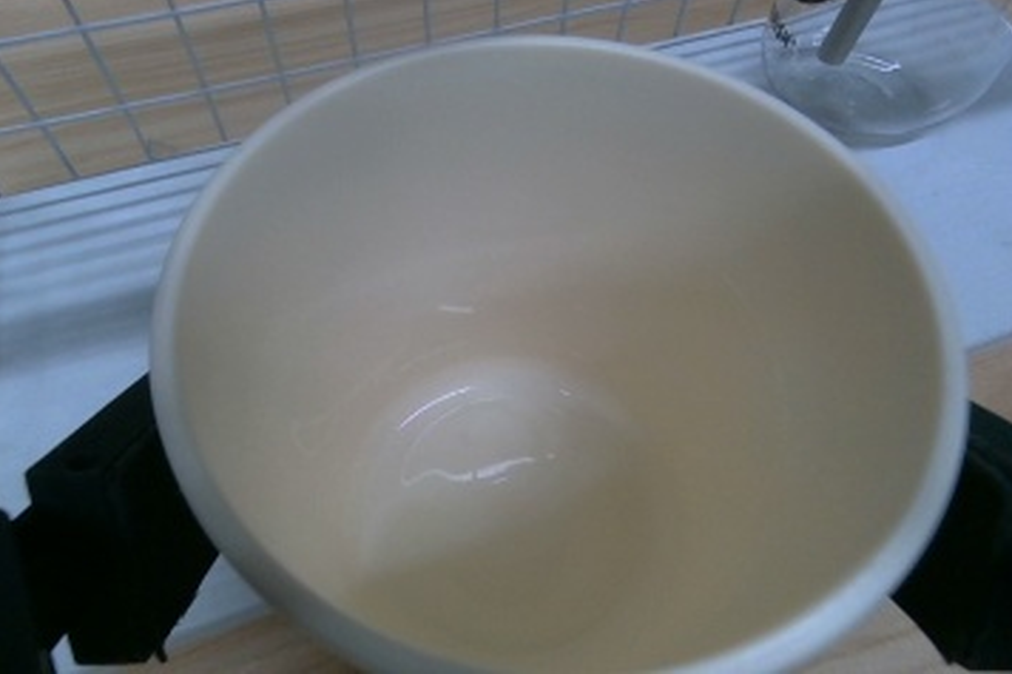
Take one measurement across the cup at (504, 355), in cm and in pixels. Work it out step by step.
True size ≈ 8.6 cm
Edges: (154, 355), (962, 355)
Size in the image = 962 - 154 = 808 px
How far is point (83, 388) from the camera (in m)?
0.16
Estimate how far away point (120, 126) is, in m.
0.24
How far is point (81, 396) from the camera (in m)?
0.16
